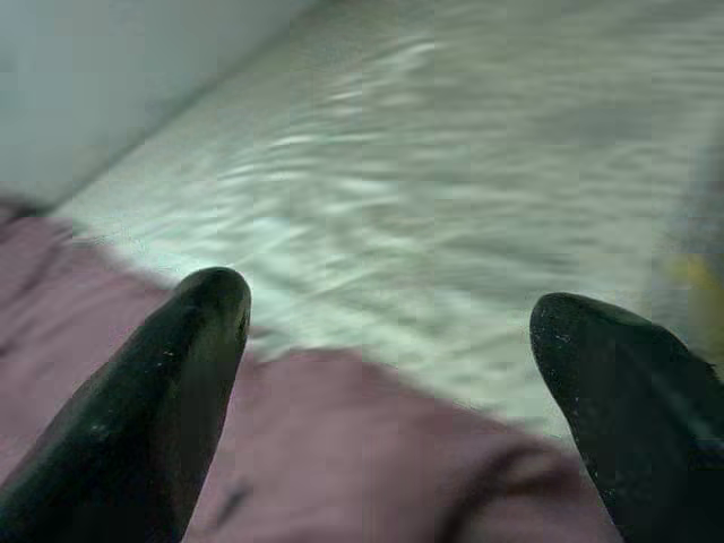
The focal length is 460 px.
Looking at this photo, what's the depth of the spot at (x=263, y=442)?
24.5 centimeters
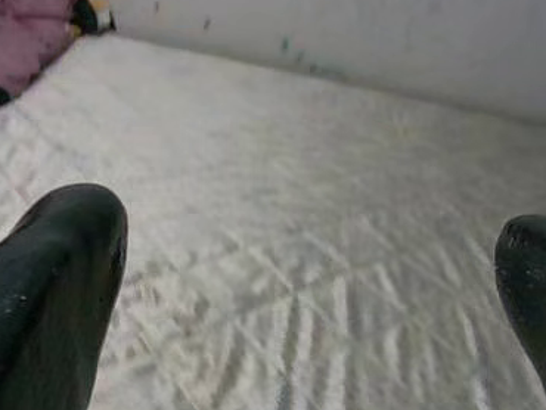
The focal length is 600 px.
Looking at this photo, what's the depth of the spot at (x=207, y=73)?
129.0 centimeters
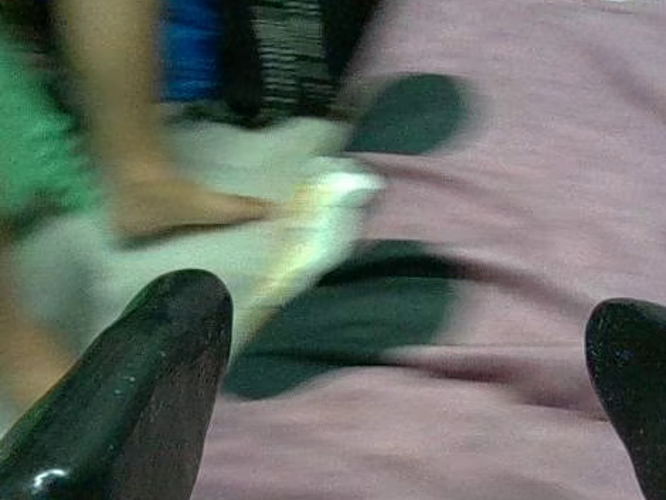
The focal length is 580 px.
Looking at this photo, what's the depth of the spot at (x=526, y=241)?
22.1 centimeters
